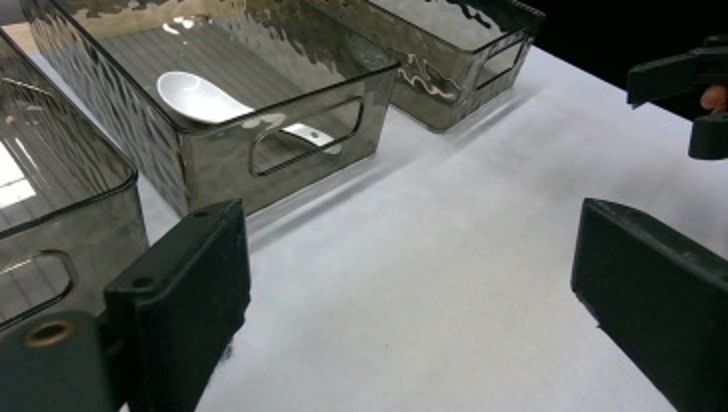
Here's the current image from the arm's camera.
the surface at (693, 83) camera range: 10.4 in.
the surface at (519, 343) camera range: 9.4 in.
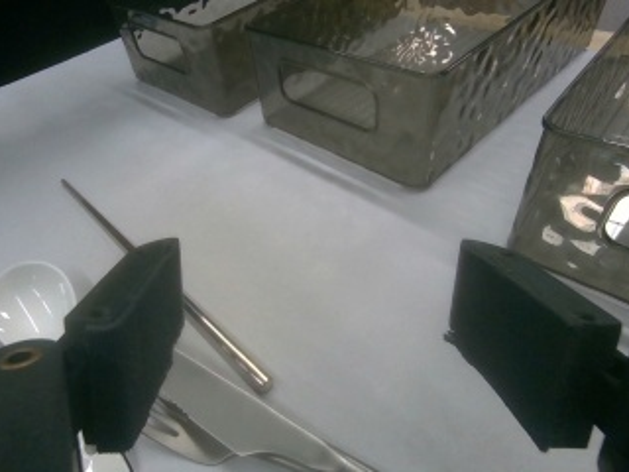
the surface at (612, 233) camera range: 7.5 in.
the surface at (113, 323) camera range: 2.5 in.
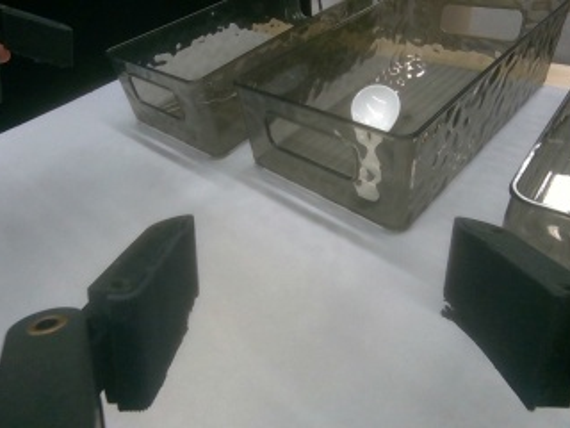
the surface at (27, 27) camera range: 9.4 in.
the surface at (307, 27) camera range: 14.7 in.
